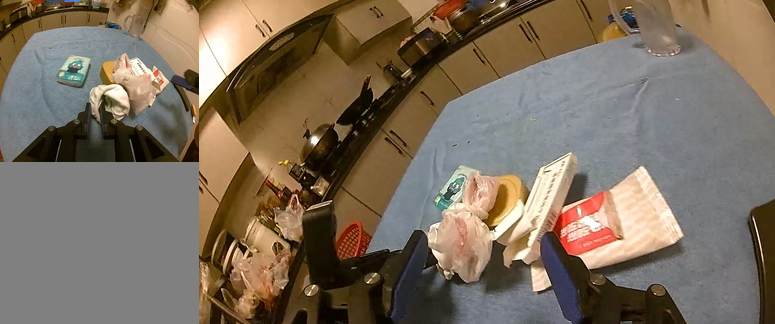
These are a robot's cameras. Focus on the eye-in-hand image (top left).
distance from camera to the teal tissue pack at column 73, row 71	6 in
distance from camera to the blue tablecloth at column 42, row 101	5 in
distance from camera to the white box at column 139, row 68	7 in
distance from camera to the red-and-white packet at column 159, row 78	7 in
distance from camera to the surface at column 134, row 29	16 in
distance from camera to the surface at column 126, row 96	4 in
